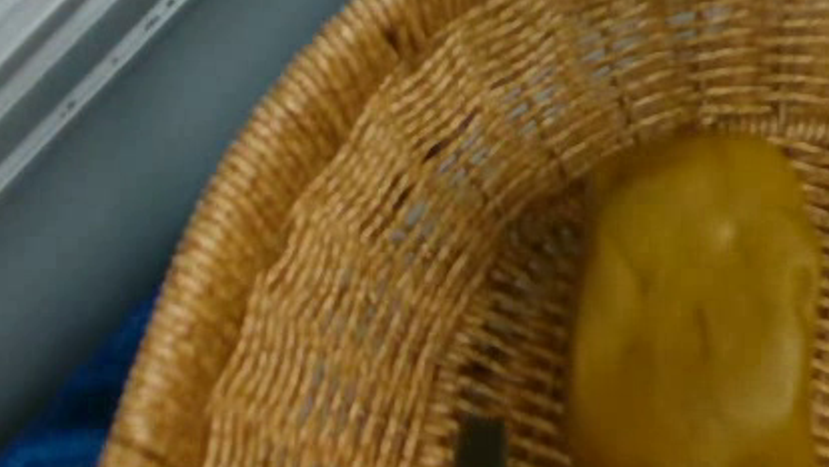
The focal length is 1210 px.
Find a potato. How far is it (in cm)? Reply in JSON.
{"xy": [697, 335], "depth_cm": 24.4}
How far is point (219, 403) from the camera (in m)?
0.244
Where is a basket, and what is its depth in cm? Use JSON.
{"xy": [329, 257], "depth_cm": 26.8}
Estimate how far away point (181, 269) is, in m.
0.227
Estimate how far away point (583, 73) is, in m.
0.290
